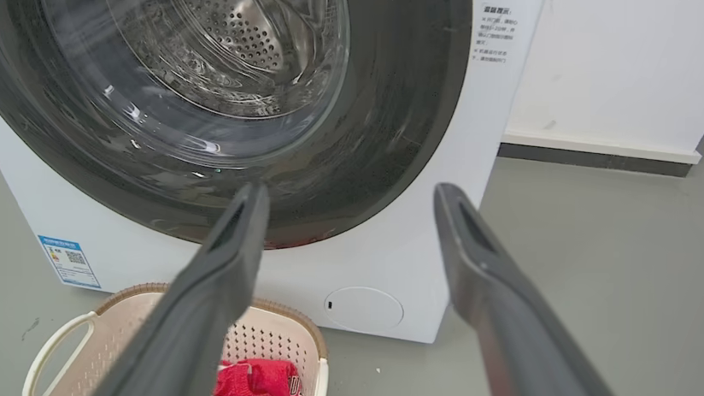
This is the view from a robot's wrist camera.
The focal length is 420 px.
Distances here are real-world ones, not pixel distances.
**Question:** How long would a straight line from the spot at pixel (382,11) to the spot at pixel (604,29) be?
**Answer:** Around 30.4 in, point to point.

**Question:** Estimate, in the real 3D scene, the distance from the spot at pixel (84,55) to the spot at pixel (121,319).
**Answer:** They're about 13.2 in apart.

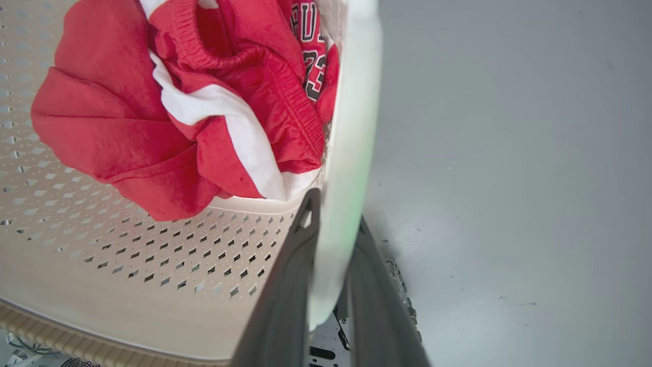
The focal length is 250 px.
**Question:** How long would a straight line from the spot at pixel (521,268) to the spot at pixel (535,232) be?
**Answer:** Around 2.6 in, point to point.

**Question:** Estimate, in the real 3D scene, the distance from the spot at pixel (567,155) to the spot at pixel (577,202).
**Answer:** They're about 3.1 in apart.

